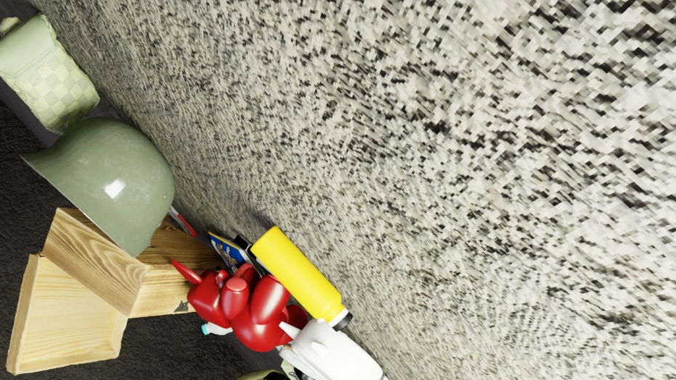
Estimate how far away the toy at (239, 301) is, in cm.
105.6
